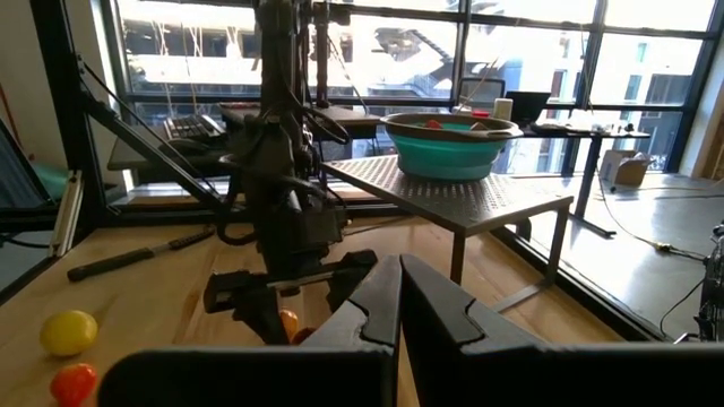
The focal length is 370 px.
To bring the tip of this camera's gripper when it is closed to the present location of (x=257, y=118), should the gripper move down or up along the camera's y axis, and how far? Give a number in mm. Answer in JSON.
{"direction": "up", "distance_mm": 105}

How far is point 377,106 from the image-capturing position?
11.275 feet

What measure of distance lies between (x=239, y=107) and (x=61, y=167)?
8.457ft

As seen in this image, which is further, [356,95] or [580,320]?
[356,95]

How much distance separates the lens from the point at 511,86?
141.32 inches

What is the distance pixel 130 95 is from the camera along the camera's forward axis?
315.5 centimetres

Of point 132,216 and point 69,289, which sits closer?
point 69,289

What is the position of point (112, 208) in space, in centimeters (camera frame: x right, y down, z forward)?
(-48.0, 0.9, 67.9)

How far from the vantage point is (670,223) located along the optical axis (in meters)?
3.131

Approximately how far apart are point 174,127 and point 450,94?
284.8 centimetres

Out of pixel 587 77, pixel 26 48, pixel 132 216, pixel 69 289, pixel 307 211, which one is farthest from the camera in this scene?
pixel 587 77

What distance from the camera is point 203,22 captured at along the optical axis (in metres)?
3.067

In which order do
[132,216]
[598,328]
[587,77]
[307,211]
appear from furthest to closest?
[587,77] > [132,216] > [598,328] > [307,211]

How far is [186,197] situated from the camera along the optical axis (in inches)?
30.85

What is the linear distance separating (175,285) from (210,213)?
0.779 ft

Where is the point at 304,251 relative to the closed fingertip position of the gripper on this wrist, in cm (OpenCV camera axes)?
(-7.5, 2.9, 25.9)

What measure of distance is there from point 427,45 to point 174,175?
10.377 feet

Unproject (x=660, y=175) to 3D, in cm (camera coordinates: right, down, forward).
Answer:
(372.7, -35.8, 465.7)

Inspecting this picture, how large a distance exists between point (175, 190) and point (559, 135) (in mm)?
2474

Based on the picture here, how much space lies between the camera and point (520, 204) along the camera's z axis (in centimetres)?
44.7

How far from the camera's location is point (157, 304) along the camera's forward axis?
0.452 m

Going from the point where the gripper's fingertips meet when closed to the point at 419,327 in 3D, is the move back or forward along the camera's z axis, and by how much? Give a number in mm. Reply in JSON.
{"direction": "back", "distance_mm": 28}

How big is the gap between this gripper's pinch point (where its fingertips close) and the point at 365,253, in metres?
0.307

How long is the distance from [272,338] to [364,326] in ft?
0.994

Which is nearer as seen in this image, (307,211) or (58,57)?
(307,211)

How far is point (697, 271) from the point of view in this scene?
2330 millimetres

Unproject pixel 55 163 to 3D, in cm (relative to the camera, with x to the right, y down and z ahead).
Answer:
(-257.0, -33.1, 297.1)
